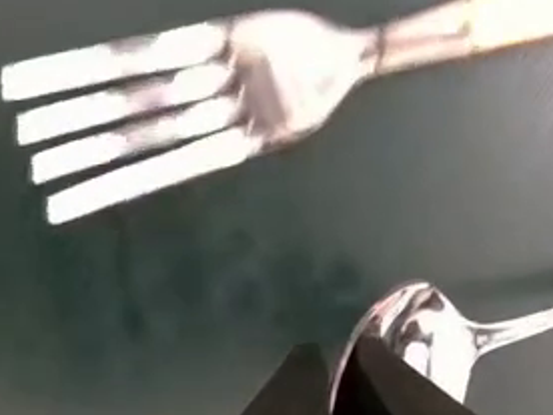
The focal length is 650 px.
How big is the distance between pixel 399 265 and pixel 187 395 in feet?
0.177

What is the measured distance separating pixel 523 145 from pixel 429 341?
0.166 feet

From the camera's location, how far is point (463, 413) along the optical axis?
0.076 meters

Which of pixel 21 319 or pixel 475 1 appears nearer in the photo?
pixel 21 319

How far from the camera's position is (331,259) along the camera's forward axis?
0.138m

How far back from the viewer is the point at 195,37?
0.414ft

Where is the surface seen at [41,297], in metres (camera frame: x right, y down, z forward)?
(-0.044, 0.017, 0.120)

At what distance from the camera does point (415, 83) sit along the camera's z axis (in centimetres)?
14.2

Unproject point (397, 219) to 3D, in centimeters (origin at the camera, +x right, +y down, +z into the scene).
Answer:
(2.7, 0.3, 14.3)

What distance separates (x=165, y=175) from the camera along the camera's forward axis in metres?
0.126

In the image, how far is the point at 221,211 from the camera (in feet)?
0.426

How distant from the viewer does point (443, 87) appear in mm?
144

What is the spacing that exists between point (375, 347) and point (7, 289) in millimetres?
68

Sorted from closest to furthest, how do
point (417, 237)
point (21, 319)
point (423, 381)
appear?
point (423, 381), point (21, 319), point (417, 237)

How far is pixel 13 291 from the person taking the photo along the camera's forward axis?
11.8 cm

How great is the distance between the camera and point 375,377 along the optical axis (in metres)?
0.088

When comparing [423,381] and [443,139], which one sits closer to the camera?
[423,381]

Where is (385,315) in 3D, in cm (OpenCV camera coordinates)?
(2.4, 2.4, 14.2)

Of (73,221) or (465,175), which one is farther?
(465,175)

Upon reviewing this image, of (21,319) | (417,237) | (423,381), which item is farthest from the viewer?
(417,237)

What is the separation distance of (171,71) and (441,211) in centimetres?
6.6

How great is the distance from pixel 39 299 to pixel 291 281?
0.050m

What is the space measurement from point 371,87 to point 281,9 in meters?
0.025
